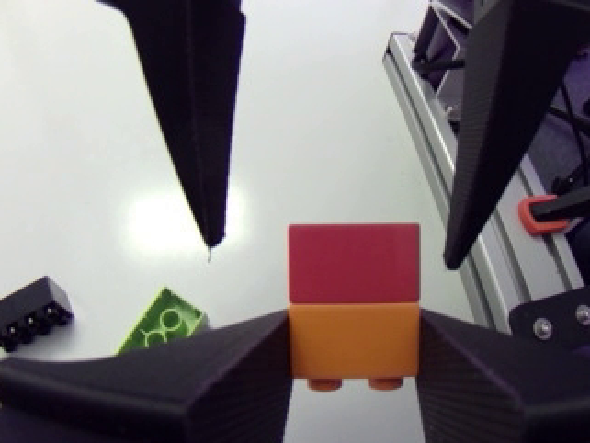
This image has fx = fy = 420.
(1) The point at (203,328) vs the point at (309,331), which is nearer the lens?
[A] the point at (309,331)
[B] the point at (203,328)
Solution: [A]
(2) The point at (351,408) vs the point at (221,263), which is nearer the lens?
[A] the point at (221,263)
[B] the point at (351,408)
Solution: [B]
(3) The point at (576,43) vs the black brick at (26,307), which is nearer the lens?
[A] the point at (576,43)
[B] the black brick at (26,307)
Solution: [A]
(4) The loose green brick at (166,320) vs the point at (412,337), which is nearer the lens?
[A] the loose green brick at (166,320)
[B] the point at (412,337)
Solution: [B]
(5) Find the depth of the point at (578,217).
[A] 26 millimetres
[B] 260 millimetres
[C] 120 millimetres
[D] 56 millimetres
Solution: [B]
(6) Using depth, how far is the black brick at (26,307) from the loose green brick at (166,320)?
[A] 150 millimetres
[B] 93 millimetres
Solution: [B]
(7) Next, the distance between the point at (221,263) and the point at (203,328).
[A] 48 millimetres
[B] 24 millimetres
Solution: [A]
